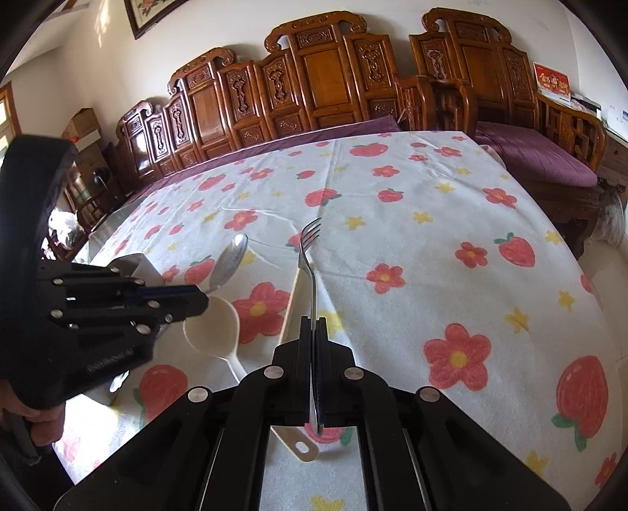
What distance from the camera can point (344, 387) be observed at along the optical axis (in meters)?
0.076

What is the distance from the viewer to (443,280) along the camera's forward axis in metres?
0.194

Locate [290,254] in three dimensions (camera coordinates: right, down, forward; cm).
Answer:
(-2.5, -1.2, 27.1)

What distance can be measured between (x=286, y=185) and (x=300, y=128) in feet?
2.900

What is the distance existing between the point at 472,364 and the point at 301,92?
125.9 cm

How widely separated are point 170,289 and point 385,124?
1039 millimetres

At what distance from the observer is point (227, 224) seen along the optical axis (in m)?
0.361

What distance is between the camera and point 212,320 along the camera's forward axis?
0.206 m

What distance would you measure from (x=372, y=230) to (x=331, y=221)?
56 millimetres

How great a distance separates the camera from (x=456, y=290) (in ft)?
0.602

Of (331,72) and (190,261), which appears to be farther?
(331,72)

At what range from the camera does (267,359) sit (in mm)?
186

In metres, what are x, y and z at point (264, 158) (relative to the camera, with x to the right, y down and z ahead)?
(-0.123, -0.271, 0.564)

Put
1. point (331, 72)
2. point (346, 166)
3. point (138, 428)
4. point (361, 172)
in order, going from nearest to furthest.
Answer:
point (138, 428)
point (361, 172)
point (346, 166)
point (331, 72)

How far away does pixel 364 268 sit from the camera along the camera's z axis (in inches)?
9.02

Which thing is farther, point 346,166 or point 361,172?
point 346,166

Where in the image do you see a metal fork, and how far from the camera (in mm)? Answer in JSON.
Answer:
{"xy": [313, 288], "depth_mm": 219}

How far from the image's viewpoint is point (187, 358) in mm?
203
